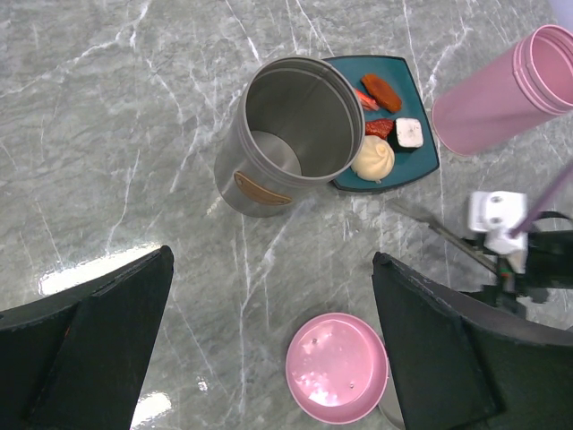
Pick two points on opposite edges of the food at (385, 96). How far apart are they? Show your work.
Physical size ≈ 6.4 cm
Edges: (367, 74), (397, 110)
Size in pixels = √((397 - 367)² + (110 - 74)²) = 47 px
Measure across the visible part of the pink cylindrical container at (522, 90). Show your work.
Physical size ≈ 9.4 cm
Edges: (490, 64), (533, 126)
Size in pixels = √((533 - 490)² + (126 - 64)²) = 75 px
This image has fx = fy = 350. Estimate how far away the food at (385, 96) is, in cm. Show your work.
Depth = focal length · physical size / size in pixels = 350 · 6.4 / 47 = 47.7 cm
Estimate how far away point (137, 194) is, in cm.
37.2
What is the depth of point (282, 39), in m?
0.466
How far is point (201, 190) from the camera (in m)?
0.394
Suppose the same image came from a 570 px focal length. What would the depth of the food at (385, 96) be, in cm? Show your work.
Depth = focal length · physical size / size in pixels = 570 · 6.4 / 47 = 77.6 cm
